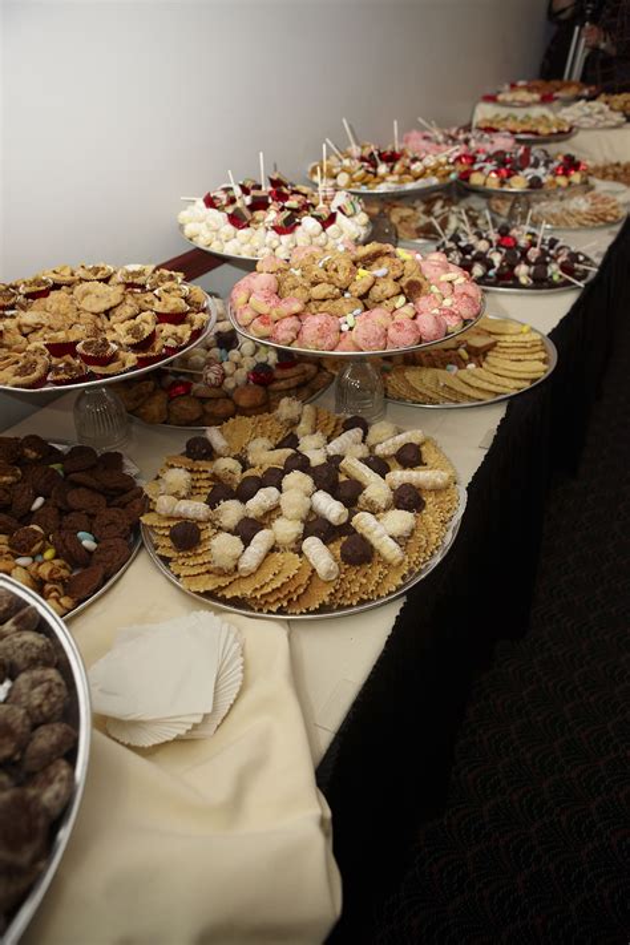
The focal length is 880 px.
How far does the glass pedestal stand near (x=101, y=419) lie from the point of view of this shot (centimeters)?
124.4 cm
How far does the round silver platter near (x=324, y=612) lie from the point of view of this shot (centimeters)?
95.6 cm
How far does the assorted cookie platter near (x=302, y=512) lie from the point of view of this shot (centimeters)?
102.6 cm
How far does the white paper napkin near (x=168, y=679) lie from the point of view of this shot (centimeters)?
84.7 cm
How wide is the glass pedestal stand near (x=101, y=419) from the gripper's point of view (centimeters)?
9.4 cm
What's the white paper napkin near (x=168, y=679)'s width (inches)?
4.7 in
